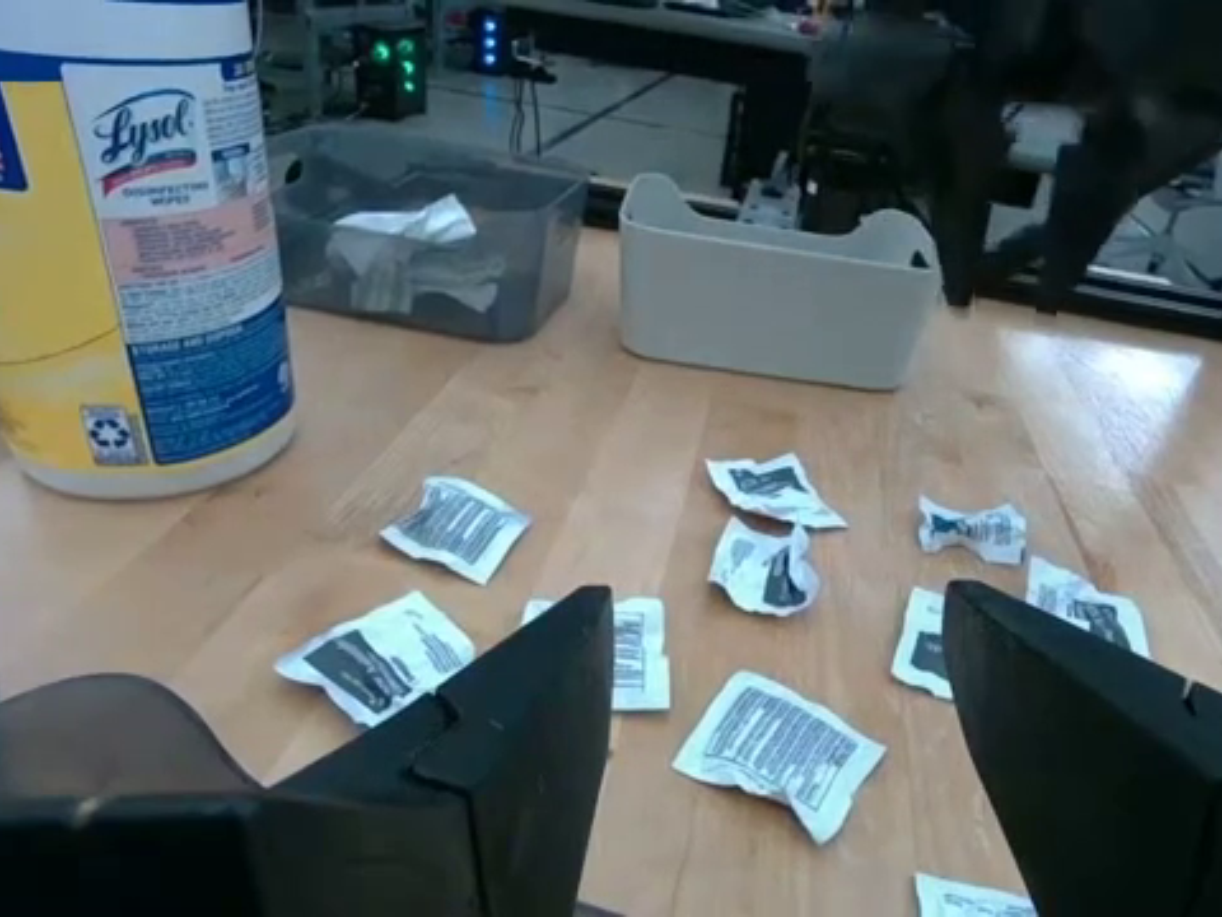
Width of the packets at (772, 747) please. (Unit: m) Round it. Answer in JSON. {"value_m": 0.05}
